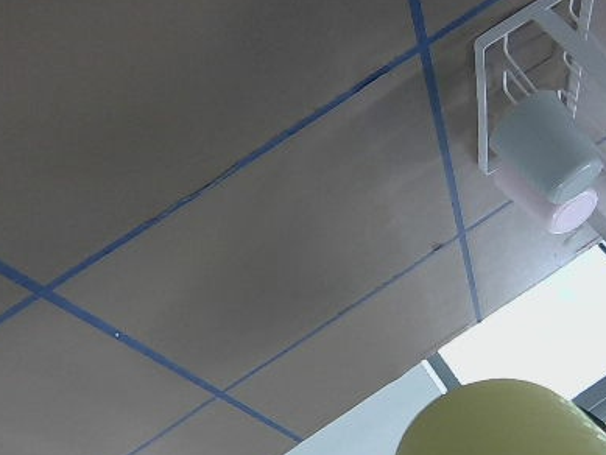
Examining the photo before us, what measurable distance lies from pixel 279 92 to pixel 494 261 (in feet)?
2.106

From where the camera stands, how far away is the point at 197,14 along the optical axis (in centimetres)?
50.1

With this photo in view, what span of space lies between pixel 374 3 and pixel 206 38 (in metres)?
0.143

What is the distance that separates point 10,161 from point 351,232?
16.09 inches

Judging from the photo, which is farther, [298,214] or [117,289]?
[298,214]

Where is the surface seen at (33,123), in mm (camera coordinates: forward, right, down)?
(502, -180, -69)

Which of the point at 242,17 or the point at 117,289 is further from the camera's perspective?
the point at 117,289

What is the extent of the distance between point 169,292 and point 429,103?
320 mm

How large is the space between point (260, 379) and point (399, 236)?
29.1 cm

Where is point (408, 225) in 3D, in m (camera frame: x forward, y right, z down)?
(0.889, 0.131, -0.003)

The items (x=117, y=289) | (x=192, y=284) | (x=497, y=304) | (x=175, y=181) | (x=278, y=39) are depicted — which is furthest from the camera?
(x=497, y=304)

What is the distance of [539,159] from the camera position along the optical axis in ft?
2.071

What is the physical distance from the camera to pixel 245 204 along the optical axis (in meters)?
0.689

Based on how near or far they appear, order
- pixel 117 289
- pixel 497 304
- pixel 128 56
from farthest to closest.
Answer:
pixel 497 304 → pixel 117 289 → pixel 128 56

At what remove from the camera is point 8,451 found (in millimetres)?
809

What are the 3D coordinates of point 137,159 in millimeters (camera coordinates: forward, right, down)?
(575, -127, -52)

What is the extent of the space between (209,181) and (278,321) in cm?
31.7

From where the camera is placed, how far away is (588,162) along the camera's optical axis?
2.052ft

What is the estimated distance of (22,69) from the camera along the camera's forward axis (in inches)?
18.44

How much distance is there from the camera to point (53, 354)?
28.10 inches

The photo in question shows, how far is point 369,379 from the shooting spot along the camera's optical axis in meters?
1.245

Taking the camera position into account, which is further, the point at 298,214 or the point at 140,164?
the point at 298,214

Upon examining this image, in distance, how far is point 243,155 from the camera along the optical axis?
634 millimetres
